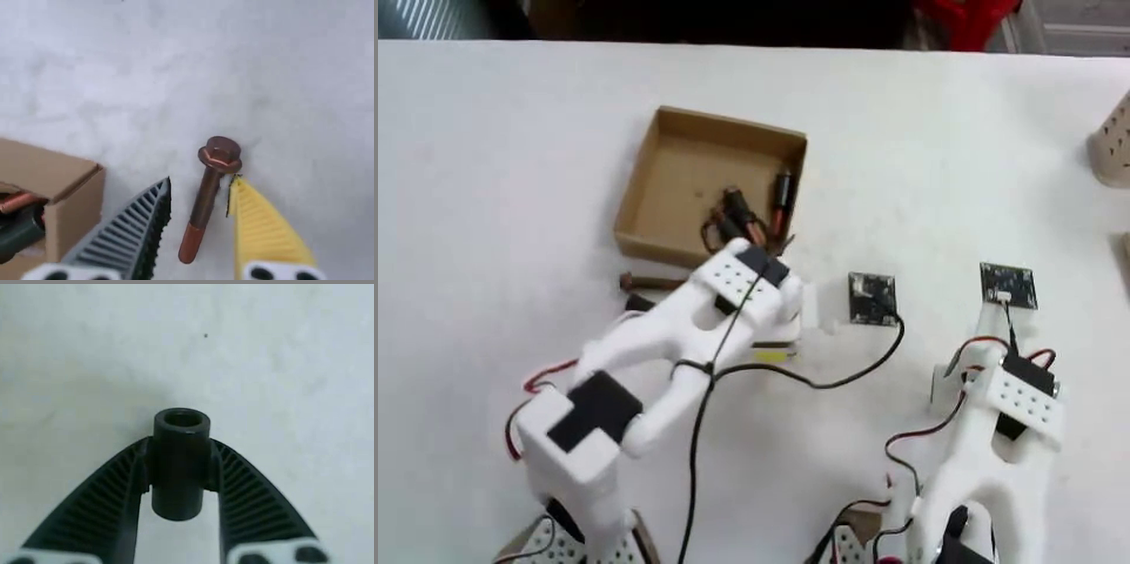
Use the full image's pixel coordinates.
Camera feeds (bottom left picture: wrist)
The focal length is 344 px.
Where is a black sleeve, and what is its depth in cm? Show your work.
Pixel: (180, 462)
Opposite edges: (176, 521), (182, 408)
Span in pixels = sqrt((182 - 176)**2 + (521 - 408)**2) = 113 px
Real span ~ 4.3 cm
Depth = focal length * real span / span in pixels = 344 * 4.3 / 113 = 13.1 cm
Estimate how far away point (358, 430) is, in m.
0.171
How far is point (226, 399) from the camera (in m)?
0.161
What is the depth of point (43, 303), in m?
0.144
